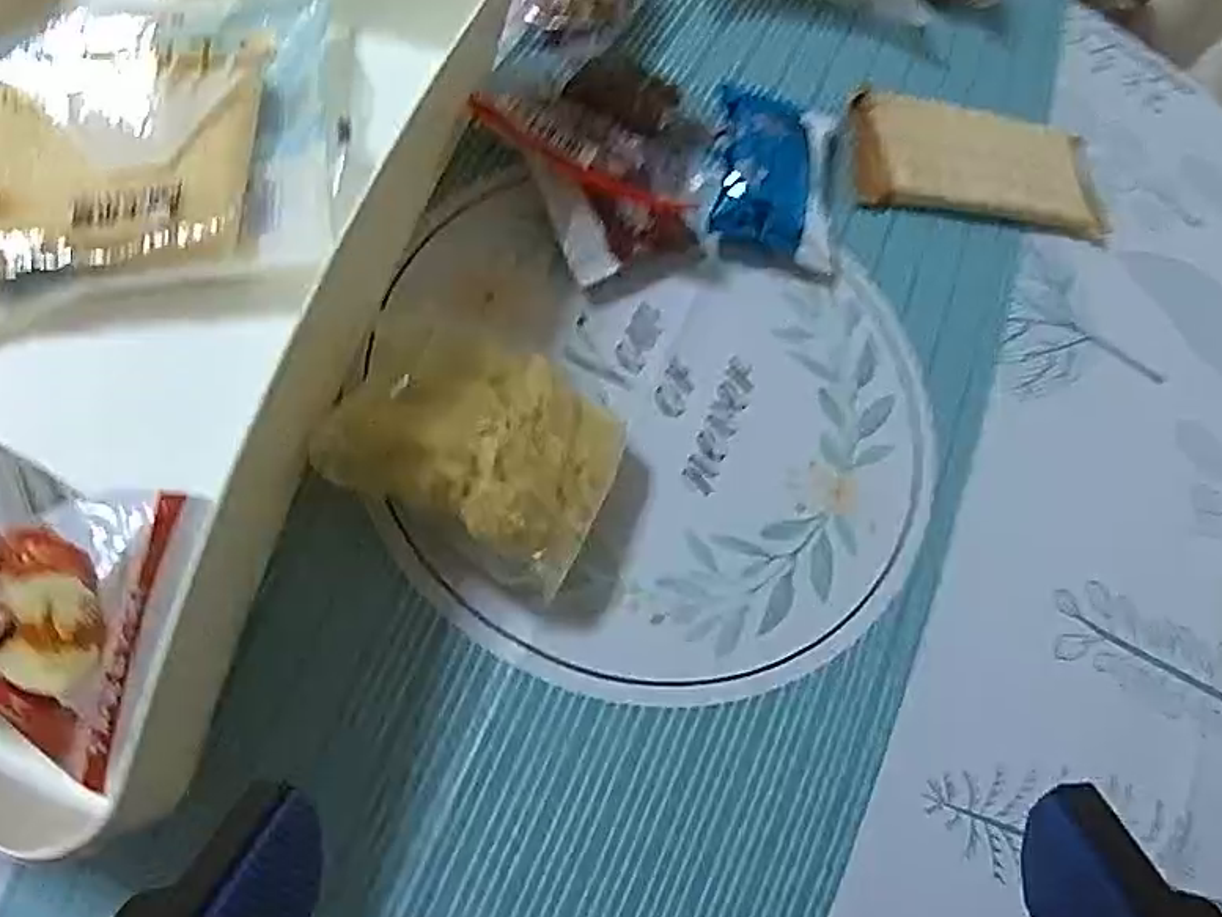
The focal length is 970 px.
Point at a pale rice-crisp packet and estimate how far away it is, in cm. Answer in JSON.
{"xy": [478, 450], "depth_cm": 26.2}
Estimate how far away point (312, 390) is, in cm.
24.0
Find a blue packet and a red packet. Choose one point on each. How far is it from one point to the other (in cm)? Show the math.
Blue packet: pixel (760, 176), depth ~ 34.2 cm
Red packet: pixel (590, 176), depth ~ 31.3 cm
Difference across the image ~ 6.2 cm
Depth difference = 34.2 - 31.3 = 2.9 cm
Total distance = sqrt(difference across the image**2 + depth difference**2) = sqrt(6.2**2 + 2.9**2) = 6.8 cm
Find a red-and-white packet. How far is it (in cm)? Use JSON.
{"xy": [24, 603], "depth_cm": 20.3}
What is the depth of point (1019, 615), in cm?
33.6
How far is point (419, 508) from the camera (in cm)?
29.1
